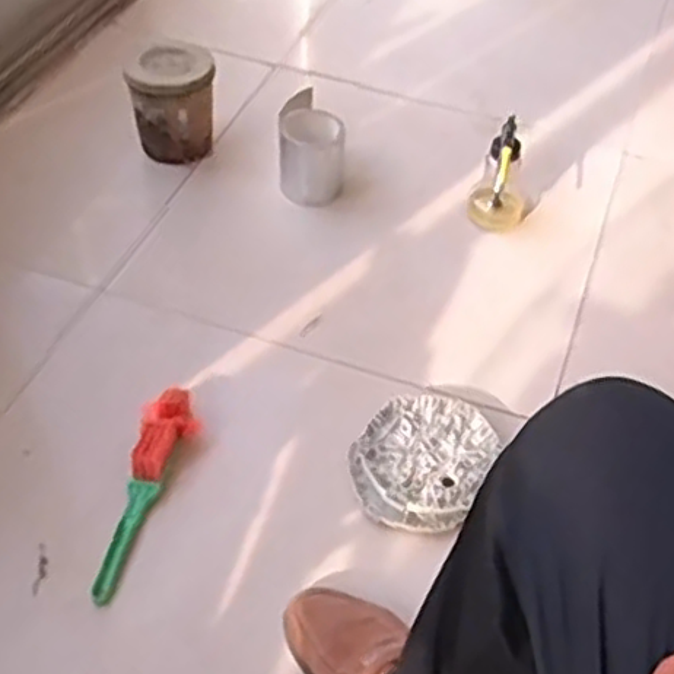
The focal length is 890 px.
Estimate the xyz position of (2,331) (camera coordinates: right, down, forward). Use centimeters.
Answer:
(-40.4, -0.5, 110.1)

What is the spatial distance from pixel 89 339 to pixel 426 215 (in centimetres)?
50.6

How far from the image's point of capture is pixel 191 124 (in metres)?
1.291

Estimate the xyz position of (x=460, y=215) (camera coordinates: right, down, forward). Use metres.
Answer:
(0.177, -0.174, 1.290)

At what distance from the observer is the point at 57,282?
113.5cm

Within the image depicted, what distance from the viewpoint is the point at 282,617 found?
0.858 meters

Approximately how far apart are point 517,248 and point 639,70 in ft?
1.897

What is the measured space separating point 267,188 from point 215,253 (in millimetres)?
140

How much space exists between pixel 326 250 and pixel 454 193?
21.5 centimetres

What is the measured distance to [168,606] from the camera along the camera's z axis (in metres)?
0.861

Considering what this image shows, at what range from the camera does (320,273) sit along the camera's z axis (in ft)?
3.995

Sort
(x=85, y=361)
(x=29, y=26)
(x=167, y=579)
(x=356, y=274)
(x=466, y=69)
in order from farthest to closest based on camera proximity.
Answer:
(x=466, y=69)
(x=29, y=26)
(x=356, y=274)
(x=85, y=361)
(x=167, y=579)

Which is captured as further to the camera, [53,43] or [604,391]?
[53,43]

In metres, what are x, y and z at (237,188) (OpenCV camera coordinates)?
(-0.140, -0.207, 1.285)

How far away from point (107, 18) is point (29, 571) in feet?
3.566

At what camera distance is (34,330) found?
1.092 m

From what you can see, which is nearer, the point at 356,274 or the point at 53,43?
the point at 356,274

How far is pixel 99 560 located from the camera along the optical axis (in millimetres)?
891

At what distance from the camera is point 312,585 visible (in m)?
0.876

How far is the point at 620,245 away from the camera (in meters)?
1.320

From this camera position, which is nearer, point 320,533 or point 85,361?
point 320,533

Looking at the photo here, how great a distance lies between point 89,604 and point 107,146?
28.18 inches

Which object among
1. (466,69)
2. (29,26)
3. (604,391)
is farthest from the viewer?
(466,69)
